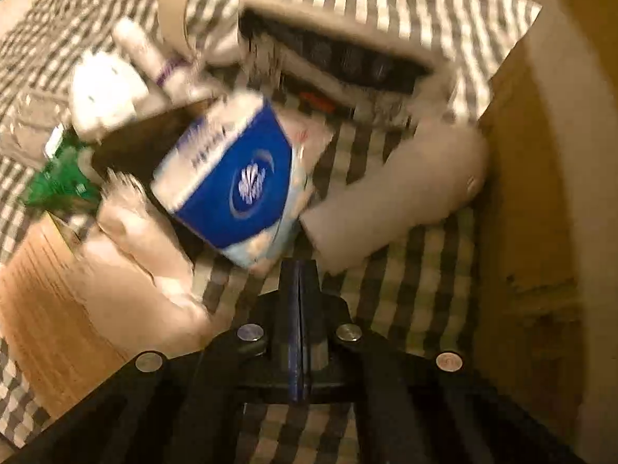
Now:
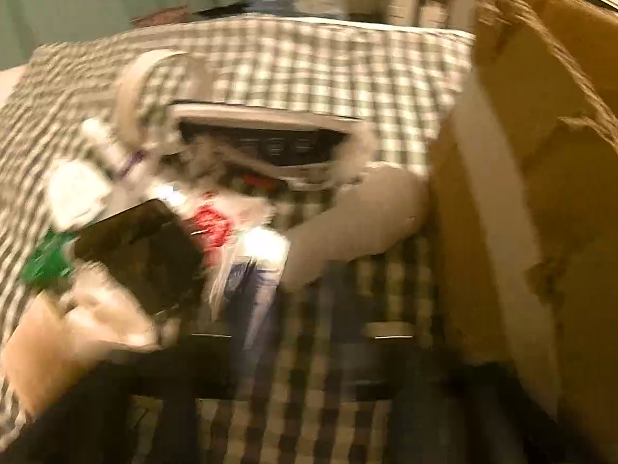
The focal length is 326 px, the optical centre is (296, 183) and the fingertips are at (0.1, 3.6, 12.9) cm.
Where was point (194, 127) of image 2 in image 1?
[258, 22]
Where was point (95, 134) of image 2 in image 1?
[129, 36]
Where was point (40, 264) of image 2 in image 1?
[47, 183]
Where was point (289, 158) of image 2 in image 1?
[361, 79]
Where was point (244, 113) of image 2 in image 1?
[318, 17]
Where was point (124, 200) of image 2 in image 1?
[161, 106]
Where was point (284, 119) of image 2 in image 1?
[363, 32]
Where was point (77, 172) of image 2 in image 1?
[109, 67]
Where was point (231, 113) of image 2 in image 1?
[305, 13]
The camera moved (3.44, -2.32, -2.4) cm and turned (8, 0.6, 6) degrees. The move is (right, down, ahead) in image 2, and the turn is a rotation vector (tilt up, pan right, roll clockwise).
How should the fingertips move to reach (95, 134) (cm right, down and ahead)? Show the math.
Same point in image 1: (129, 36)
Lens distortion: too large to triangulate
Estimated depth ~ 21.9 cm
Right of the camera ~ -15.8 cm
Down from the camera ~ -3.9 cm
From the fingertips = (right, down, depth) - fingertips = (-15.8, -3.9, 21.9) - (0.1, 3.6, 12.9) = (-15.9, -7.5, 9.0) cm
Is that point where the fingertips would close? no
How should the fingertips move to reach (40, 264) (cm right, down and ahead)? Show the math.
Same point in image 1: (47, 183)
Lens distortion: too large to triangulate
Estimated depth ~ 16.9 cm
Right of the camera ~ -17.9 cm
Down from the camera ~ 5.6 cm
From the fingertips = (right, down, depth) - fingertips = (-17.9, 5.6, 16.9) - (0.1, 3.6, 12.9) = (-18.0, 2.0, 4.0) cm
Is that point where the fingertips would close? no
